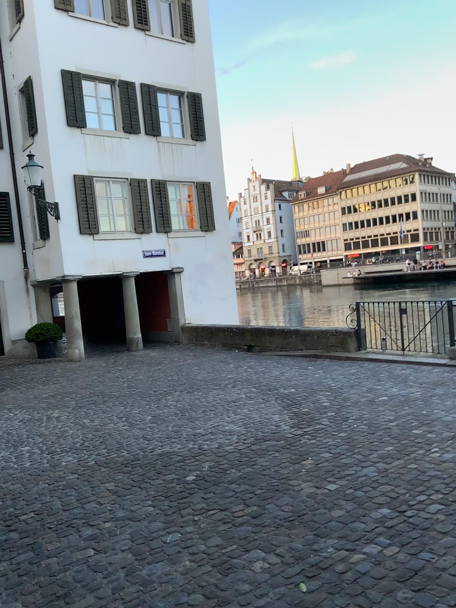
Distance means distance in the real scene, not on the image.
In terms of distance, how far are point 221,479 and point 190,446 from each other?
93cm

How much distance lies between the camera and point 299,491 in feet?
11.9

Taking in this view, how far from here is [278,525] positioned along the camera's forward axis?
313cm

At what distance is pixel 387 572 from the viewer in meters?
2.54

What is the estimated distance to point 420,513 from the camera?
311 cm

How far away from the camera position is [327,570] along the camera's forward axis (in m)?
2.60

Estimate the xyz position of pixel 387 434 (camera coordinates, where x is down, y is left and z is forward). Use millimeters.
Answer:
(1273, -1485, 4676)

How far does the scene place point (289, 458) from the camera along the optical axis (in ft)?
14.1

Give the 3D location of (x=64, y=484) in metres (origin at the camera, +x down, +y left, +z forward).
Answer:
(1.55, 1.35, 4.18)

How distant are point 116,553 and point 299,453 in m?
1.93

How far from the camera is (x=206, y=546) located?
295 centimetres

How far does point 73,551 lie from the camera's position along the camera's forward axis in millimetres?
3064

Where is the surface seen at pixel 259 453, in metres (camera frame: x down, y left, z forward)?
(1.39, -0.28, 4.49)

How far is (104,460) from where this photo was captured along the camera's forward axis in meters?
4.68
